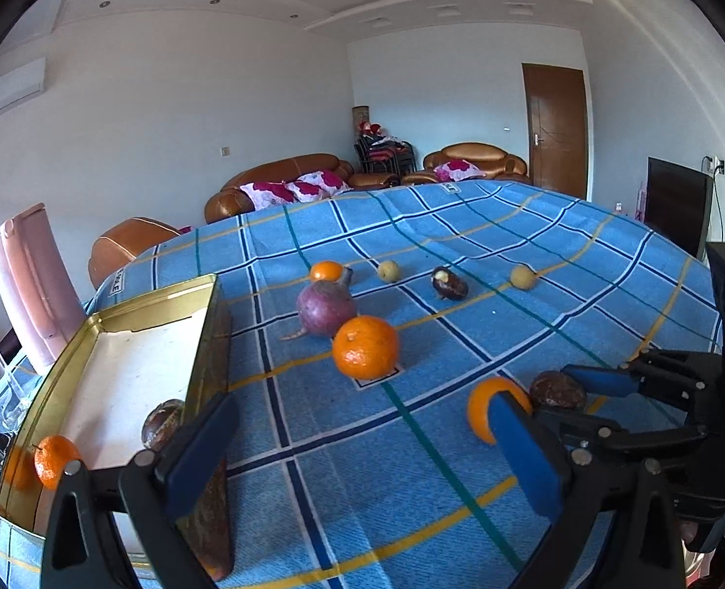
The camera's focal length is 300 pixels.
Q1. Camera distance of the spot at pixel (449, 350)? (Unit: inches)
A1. 8.8

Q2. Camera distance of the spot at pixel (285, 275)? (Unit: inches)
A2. 15.0

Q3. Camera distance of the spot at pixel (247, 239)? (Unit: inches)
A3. 17.0

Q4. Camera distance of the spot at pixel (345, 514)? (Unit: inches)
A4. 4.8

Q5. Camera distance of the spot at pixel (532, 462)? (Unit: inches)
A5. 2.6

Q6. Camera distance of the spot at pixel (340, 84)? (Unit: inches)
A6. 143.4

